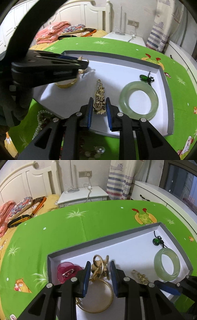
How far does the camera sit from the green cartoon-print cloth at (x=60, y=230)? Reply in plain English.
It's about 8.3 inches away.
Which one is closer to the lens, the red flower brooch at (x=66, y=272) or the shallow white tray at (x=132, y=253), in this image? Reply in plain English.
The red flower brooch, by the look of it.
Find the distance between the tangled gold ornament at (x=100, y=268) and the camera. Reply in plain English.
5.2 inches, roughly.
Could you work out the distance between the green cartoon-print cloth at (x=60, y=230) and the shallow white tray at (x=132, y=253)? Reply in plain English.
Somewhere around 7.5 inches.
How far back from the lens is the spot at (x=111, y=225)? Reply in plain English.
Approximately 8.7 inches.
Estimate the true distance between the red flower brooch at (x=66, y=272) and the tangled gold ornament at (x=100, y=268). Reply in plain English.
Close to 2.2 inches.
Compare the spot at (x=37, y=286) with the spot at (x=122, y=294): which one is closer to the camera? Reply in plain English.
The spot at (x=122, y=294) is in front.
Straight-line distance, the spot at (x=111, y=225) to the spot at (x=37, y=286)? Reply in plain English.
It's about 9.1 inches.
